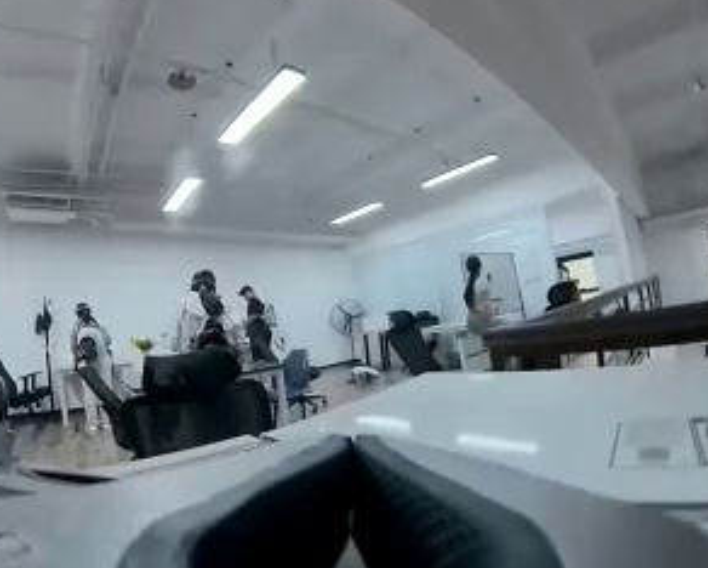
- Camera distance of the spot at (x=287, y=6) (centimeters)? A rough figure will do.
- 230 centimeters
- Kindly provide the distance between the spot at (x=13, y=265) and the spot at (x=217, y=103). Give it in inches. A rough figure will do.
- 149 inches
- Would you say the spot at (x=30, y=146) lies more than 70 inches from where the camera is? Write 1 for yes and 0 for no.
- 1
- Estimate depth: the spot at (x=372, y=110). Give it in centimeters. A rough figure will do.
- 365 centimeters
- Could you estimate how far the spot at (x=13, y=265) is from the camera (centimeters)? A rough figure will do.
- 395 centimeters
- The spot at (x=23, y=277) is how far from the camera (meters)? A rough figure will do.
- 4.02 meters
